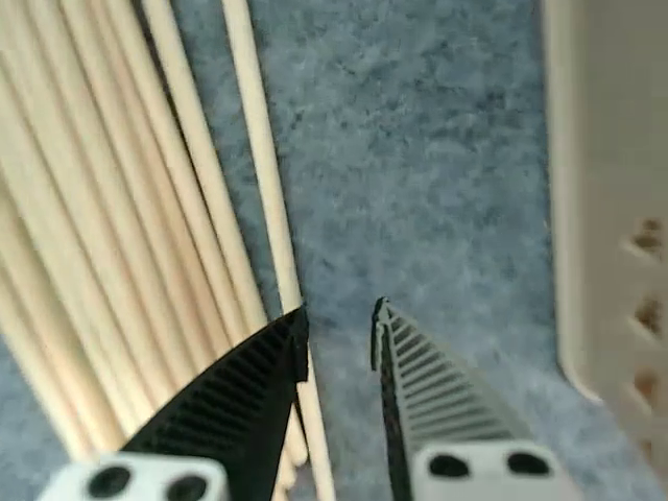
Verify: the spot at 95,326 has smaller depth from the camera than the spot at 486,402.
no
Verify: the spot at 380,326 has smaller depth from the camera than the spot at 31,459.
yes
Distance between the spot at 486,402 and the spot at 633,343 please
roughly 3.5 cm
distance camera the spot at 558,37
roughly 10.2 cm
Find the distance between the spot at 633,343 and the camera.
roughly 9.7 cm
